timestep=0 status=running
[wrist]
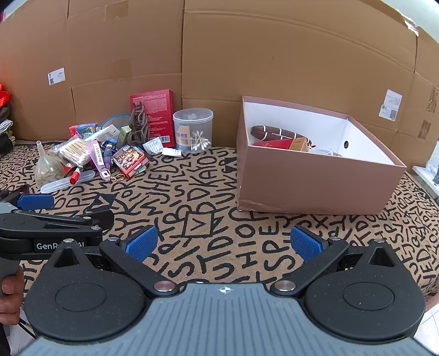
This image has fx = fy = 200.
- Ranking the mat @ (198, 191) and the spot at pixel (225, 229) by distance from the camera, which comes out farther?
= mat @ (198, 191)
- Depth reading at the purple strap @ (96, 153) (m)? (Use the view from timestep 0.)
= 0.368
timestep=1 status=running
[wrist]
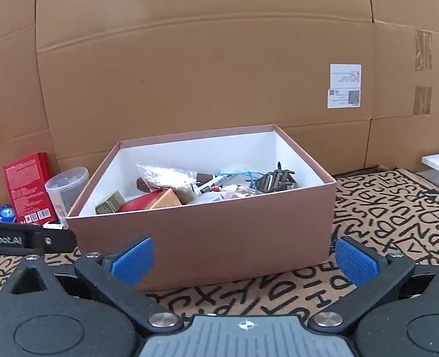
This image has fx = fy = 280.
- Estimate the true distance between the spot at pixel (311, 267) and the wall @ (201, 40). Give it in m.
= 0.398
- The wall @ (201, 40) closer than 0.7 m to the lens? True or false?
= True
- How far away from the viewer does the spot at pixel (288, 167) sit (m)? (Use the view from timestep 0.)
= 0.270
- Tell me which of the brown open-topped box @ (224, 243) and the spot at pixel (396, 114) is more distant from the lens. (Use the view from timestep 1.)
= spot at pixel (396, 114)
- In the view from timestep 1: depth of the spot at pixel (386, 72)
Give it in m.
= 0.496
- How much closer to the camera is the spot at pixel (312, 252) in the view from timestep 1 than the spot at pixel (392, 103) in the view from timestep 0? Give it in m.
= 0.111
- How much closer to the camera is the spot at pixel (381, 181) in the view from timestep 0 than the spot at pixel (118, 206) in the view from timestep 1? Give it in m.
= 0.110
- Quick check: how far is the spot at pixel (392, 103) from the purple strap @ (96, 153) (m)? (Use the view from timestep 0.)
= 0.792
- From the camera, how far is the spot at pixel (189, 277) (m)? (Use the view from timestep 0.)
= 0.222
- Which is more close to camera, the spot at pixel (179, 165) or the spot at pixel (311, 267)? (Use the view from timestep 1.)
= spot at pixel (311, 267)
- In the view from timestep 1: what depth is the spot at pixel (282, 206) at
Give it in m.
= 0.288
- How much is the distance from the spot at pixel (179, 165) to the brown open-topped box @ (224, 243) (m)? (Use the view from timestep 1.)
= 0.261
